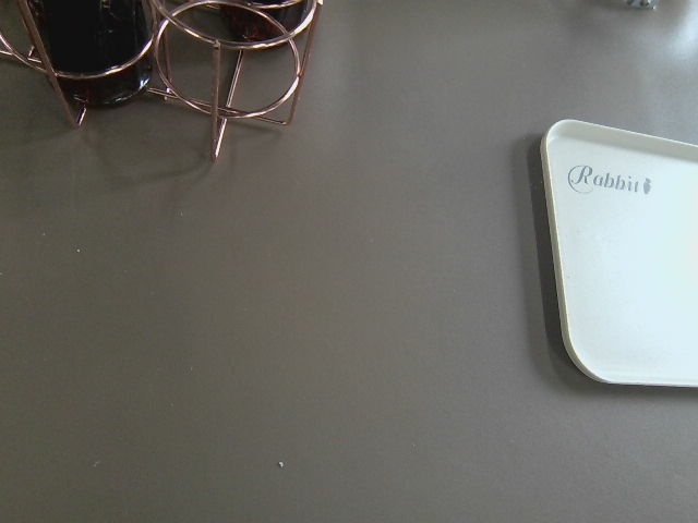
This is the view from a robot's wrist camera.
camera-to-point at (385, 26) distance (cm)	43.0
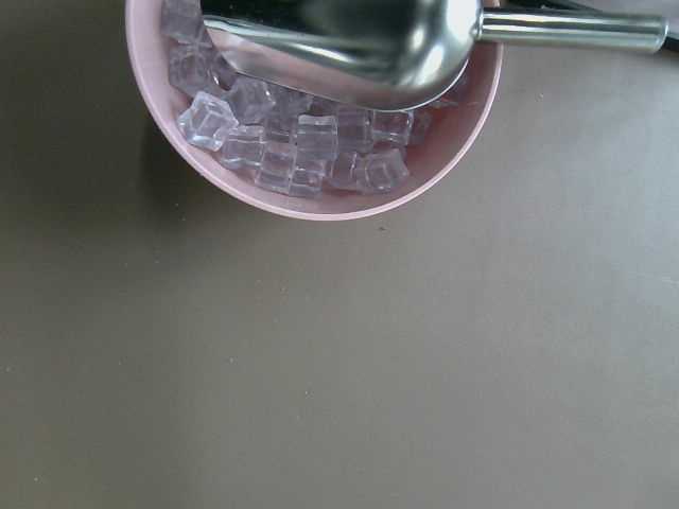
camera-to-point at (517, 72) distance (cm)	37.8
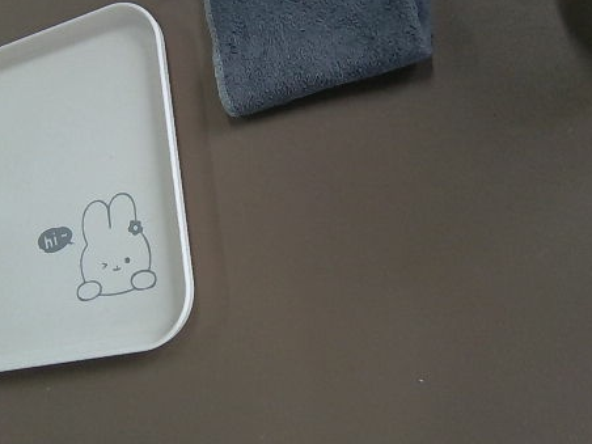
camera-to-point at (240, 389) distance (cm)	34.5
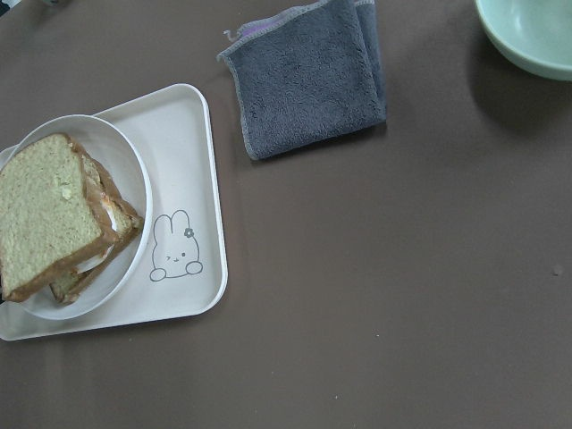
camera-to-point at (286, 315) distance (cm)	34.5
